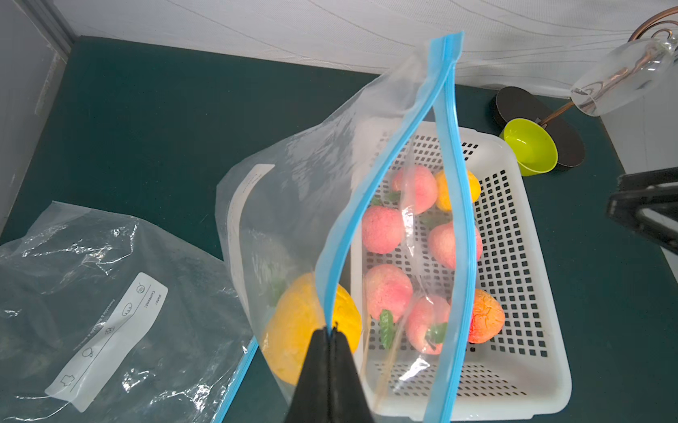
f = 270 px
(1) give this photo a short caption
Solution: a gripper holds up a clear zip bag in front of a white basket of peach-like fruit.
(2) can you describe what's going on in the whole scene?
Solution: a clear plastic bag with a blue zip edge is standing open near a dark gripper, with something yellow visible in or behind it. behind it is a white perforated basket holding pinkish peach-like fruit and a couple of orange ones. another clear bag lies flat on the left, and a small lime green bowl-shaped thing sits near the top right.
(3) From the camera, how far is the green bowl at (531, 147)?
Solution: around 22.0 inches
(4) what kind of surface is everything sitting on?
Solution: it's all on a flat dark green surface, with a pale wall or panel behind it.
